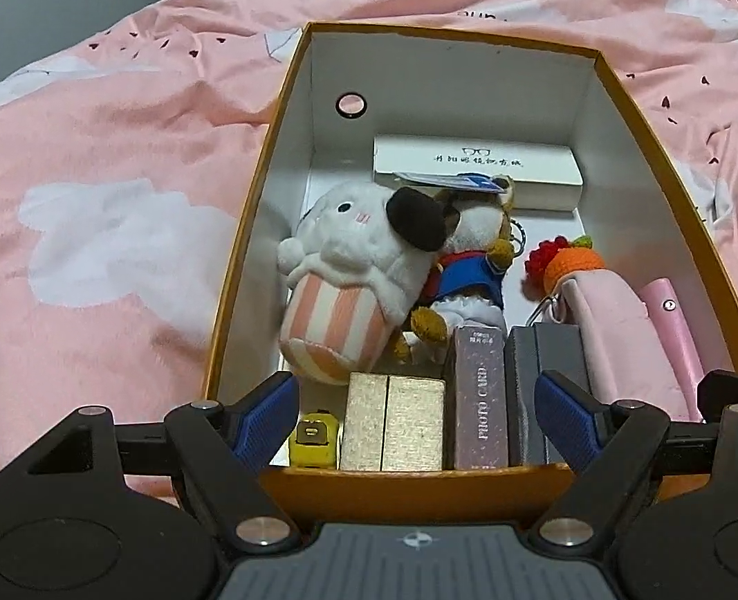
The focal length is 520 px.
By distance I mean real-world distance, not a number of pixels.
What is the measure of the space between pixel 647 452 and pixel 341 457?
0.15 meters

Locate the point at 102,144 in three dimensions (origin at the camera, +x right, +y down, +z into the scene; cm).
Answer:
(-18.3, -10.1, 30.5)

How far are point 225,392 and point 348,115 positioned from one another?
0.890 feet

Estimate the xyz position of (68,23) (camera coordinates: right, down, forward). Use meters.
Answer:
(-1.017, -0.868, 1.301)

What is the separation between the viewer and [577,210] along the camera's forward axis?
0.38 m

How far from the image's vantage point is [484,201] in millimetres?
288

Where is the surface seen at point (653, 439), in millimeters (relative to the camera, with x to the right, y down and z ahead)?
(51, 26, 81)

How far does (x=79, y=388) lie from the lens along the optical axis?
0.605 ft

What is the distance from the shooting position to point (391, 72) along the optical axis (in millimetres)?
351

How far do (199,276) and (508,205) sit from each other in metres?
0.18

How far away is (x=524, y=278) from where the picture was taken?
33.7 centimetres

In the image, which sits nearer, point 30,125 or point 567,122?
point 30,125

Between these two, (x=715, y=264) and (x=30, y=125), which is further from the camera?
(x=30, y=125)

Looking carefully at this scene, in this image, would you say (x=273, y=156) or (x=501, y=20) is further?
(x=501, y=20)

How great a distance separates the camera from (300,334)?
254 mm

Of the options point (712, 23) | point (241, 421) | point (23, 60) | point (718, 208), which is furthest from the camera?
point (23, 60)

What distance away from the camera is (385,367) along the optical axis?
0.907 ft

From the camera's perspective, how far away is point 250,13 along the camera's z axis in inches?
22.54

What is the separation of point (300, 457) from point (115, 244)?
142 mm

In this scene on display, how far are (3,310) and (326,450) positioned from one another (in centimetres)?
16.4

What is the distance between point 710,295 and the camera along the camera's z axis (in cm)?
20.9

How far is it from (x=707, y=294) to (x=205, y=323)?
0.783 feet

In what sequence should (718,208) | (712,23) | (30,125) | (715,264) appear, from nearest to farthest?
(715,264) → (30,125) → (718,208) → (712,23)
